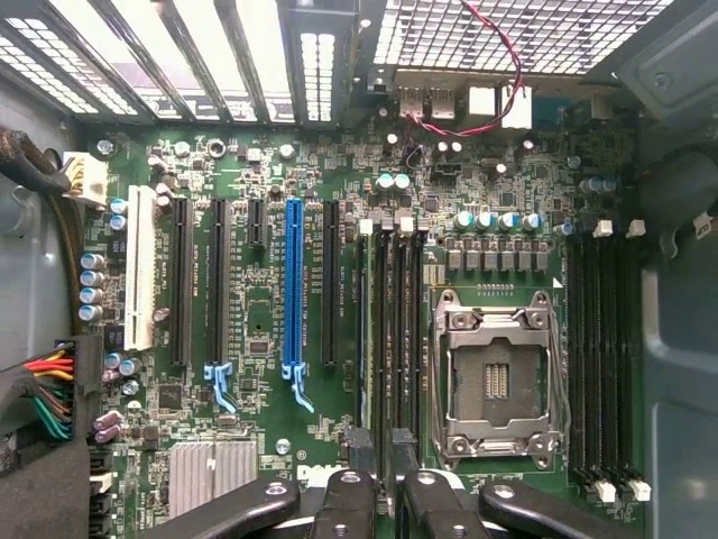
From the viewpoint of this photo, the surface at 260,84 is 20.7cm away.
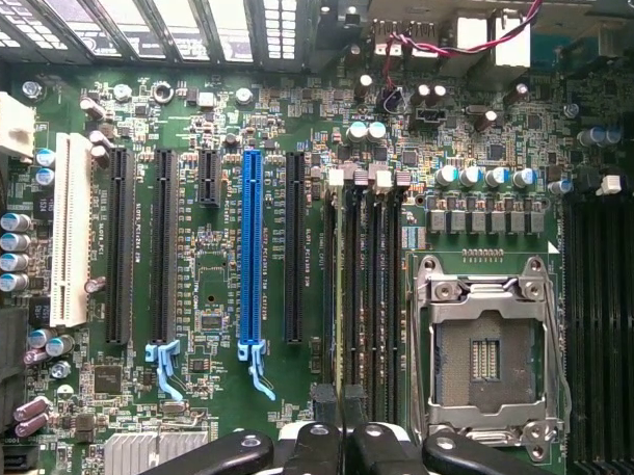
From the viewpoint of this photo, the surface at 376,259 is 20.4cm away.
